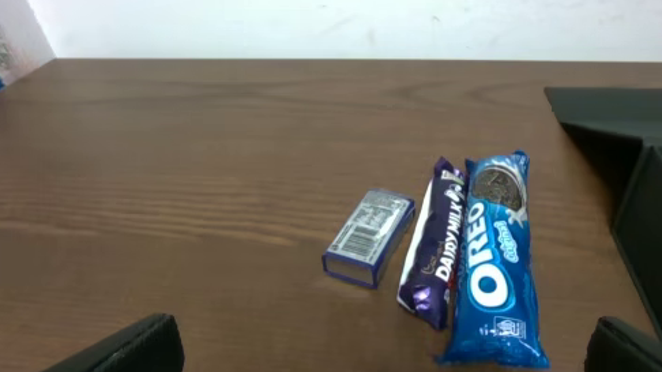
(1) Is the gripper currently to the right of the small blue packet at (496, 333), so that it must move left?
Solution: no
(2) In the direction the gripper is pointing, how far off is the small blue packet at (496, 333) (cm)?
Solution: 10.4 cm
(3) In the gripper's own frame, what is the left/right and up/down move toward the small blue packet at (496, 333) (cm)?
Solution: 6.2 cm to the right and 10.1 cm down
